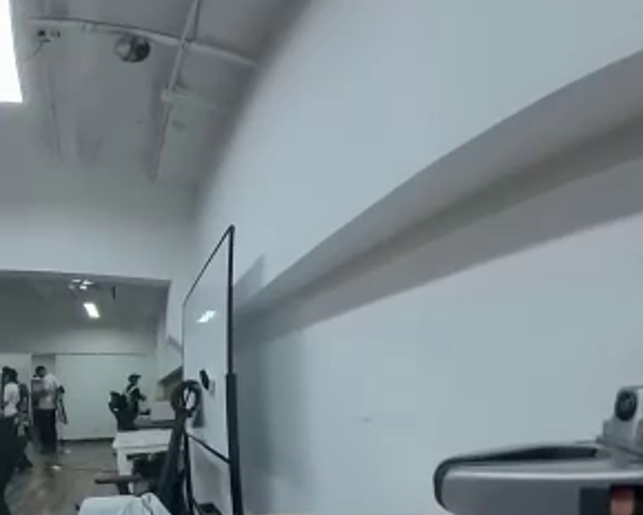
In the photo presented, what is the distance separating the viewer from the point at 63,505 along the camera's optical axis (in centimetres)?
227.5

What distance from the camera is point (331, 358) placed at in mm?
1099

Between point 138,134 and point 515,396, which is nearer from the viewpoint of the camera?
point 515,396

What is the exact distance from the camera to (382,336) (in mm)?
898

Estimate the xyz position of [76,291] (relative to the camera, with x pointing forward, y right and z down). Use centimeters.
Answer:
(460.1, -371.9, 29.1)

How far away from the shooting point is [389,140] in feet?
2.549

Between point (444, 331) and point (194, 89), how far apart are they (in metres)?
2.461

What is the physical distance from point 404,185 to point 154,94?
8.409 ft

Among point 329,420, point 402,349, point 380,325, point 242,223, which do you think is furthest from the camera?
point 242,223

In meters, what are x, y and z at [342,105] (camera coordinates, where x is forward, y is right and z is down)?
(1.028, 0.057, -0.457)

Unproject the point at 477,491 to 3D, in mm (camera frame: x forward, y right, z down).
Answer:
(119, 74, 105)

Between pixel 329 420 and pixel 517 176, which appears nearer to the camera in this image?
pixel 517 176

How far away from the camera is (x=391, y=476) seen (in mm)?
727

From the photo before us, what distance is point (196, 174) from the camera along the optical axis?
10.857ft

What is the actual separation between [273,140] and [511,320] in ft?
4.176

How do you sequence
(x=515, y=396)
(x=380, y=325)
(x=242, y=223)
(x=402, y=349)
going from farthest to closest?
(x=242, y=223) → (x=380, y=325) → (x=402, y=349) → (x=515, y=396)

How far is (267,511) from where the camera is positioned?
134.7 centimetres

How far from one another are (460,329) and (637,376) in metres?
0.365

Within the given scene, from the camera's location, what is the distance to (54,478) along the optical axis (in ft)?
10.096

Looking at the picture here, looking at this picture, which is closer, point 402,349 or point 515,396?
point 515,396

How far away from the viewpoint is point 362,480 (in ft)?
2.683

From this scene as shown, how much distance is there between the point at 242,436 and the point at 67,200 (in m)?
2.672

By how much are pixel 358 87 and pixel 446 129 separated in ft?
1.446
